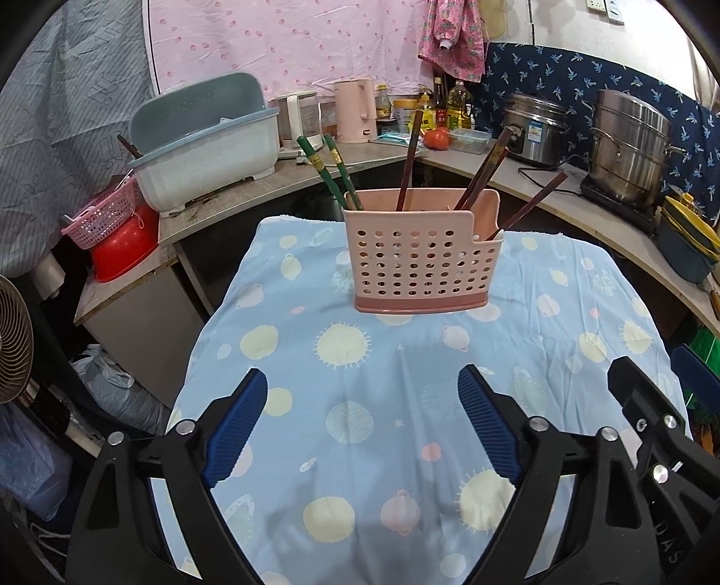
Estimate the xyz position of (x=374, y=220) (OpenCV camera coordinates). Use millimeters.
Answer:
(14, -73, 276)

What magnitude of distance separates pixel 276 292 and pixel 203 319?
44.2cm

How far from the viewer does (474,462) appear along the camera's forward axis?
0.682 feet

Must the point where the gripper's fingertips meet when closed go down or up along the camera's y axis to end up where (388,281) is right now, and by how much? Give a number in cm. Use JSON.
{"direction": "up", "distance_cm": 4.7}

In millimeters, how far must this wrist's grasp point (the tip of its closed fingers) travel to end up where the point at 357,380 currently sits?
170

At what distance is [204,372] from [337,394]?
174mm

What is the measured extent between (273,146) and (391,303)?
0.544 metres

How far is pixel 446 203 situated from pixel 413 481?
12.08 inches

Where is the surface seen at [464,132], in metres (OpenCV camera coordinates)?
(0.383, -0.592, 0.855)

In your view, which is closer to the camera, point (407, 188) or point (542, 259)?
point (407, 188)

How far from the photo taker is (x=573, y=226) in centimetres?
51.6

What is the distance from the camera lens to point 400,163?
2.732ft

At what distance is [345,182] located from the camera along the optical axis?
0.302m

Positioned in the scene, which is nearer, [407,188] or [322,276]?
[407,188]

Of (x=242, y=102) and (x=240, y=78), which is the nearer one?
(x=240, y=78)

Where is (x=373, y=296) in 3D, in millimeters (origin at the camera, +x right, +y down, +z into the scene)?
(16, 5, 352)

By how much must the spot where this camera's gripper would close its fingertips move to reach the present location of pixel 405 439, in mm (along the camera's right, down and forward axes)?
(43, 106, 105)

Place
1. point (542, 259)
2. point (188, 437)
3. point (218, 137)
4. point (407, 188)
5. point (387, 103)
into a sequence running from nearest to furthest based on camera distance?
point (188, 437), point (407, 188), point (542, 259), point (218, 137), point (387, 103)

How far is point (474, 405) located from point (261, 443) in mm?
228

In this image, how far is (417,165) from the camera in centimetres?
92.7

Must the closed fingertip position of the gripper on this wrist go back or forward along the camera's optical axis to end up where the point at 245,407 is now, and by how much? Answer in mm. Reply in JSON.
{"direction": "back", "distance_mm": 45}

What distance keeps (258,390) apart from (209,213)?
558mm

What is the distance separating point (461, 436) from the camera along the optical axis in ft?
0.755

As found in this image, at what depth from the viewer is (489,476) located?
19.4cm

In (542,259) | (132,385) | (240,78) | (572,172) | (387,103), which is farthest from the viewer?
(387,103)

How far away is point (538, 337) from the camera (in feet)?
0.984

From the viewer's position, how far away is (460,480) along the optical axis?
0.646 ft
